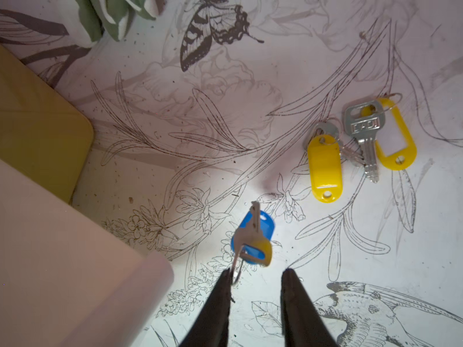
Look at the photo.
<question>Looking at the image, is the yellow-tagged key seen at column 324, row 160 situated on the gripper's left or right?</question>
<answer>Right, judging by the image.</answer>
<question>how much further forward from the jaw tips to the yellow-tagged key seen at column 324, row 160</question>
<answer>Estimated 0.068 m.</answer>
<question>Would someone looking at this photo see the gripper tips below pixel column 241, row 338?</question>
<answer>No.</answer>
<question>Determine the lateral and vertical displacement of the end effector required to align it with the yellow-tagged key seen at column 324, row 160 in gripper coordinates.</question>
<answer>It's 0.048 m to the right and 0.030 m up in the gripper's frame.</answer>
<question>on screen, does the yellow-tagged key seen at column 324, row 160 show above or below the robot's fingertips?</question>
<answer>The yellow-tagged key seen at column 324, row 160 appears above the robot's fingertips in the 2D image.</answer>
